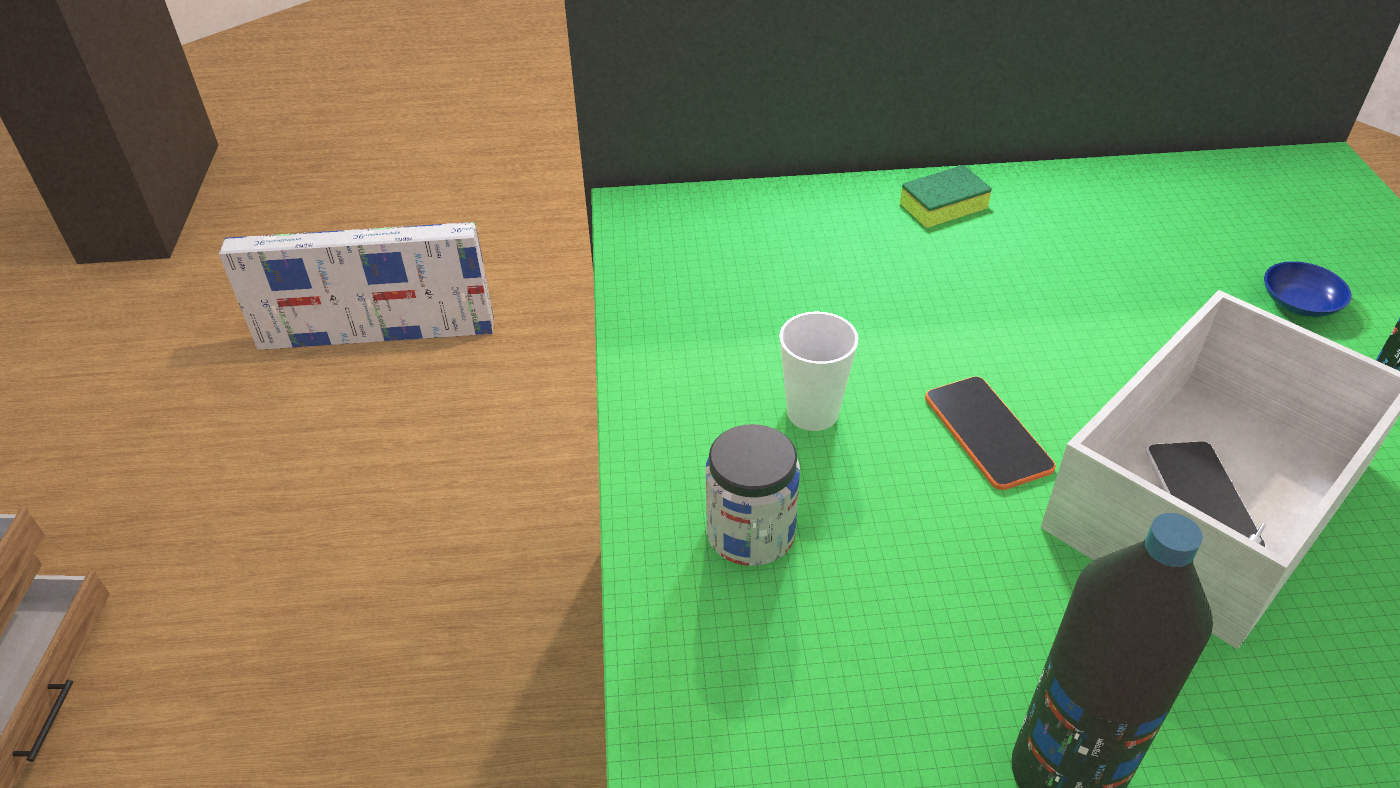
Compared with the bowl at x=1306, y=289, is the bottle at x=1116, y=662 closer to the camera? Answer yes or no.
Yes

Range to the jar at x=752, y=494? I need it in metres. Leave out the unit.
0.97

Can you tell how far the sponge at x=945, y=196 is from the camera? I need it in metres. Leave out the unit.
1.42

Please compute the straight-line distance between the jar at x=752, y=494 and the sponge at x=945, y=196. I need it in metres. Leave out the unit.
0.63

